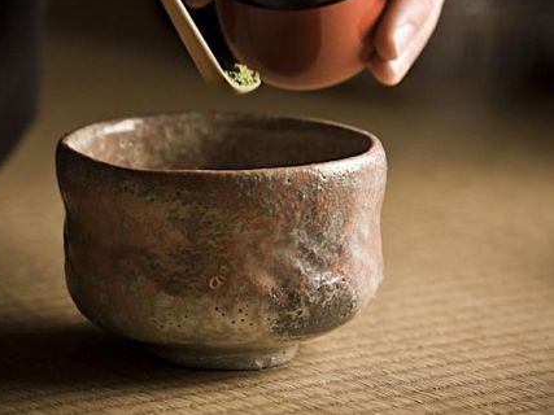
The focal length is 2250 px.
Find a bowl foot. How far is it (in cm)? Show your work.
Position in the image: (226, 357)
Edge pixels: (148, 348), (292, 357)
Apparent size = √((292 − 148)² + (357 − 348)²) = 144 px
Actual size ≈ 5.3 cm
Distance = focal length × actual size ÷ apparent size = 2250 × 5.3 ÷ 144 = 82.8 cm
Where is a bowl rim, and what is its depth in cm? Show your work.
Position in the image: (222, 174)
Edge pixels: (56, 148), (383, 151)
Apparent size = √((383 − 56)² + (151 − 148)²) = 327 px
Actual size ≈ 11.8 cm
Distance = focal length × actual size ÷ apparent size = 2250 × 11.8 ÷ 327 = 81.2 cm
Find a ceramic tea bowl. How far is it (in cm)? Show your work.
Position in the image: (221, 232)
Edge pixels: (65, 227), (379, 235)
Apparent size = √((379 − 65)² + (235 − 227)²) = 314 px
Actual size ≈ 11.2 cm
Distance = focal length × actual size ÷ apparent size = 2250 × 11.2 ÷ 314 = 80.3 cm
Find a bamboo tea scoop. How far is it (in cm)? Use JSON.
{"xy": [175, 3], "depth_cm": 85.2}
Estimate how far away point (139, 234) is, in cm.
79.6
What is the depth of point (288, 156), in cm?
88.1
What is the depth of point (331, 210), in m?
0.802
